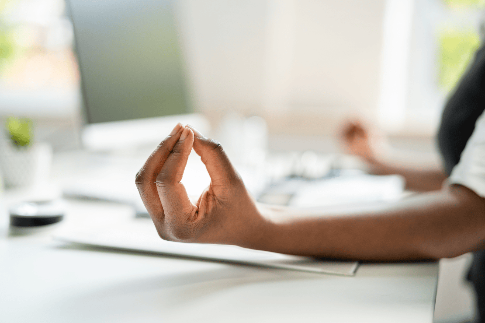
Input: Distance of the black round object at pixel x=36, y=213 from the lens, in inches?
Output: 25.2
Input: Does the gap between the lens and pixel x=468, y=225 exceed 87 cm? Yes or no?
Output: No.
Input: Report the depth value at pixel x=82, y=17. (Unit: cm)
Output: 79.4
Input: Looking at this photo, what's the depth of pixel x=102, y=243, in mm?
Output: 576
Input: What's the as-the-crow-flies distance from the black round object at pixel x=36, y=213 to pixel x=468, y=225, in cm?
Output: 48.8
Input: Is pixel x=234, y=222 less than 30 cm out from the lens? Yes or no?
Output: No.
